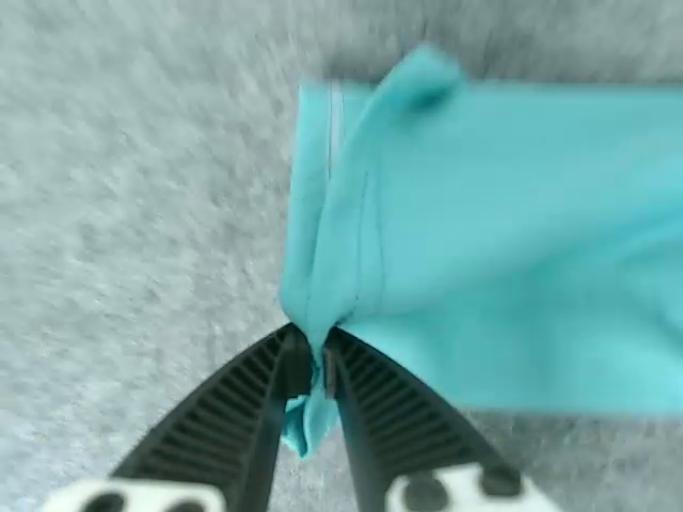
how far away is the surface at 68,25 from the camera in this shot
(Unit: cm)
22.2
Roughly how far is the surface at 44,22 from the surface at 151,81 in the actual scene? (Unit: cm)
5.5
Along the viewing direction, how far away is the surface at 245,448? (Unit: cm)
8.7
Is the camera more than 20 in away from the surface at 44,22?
no
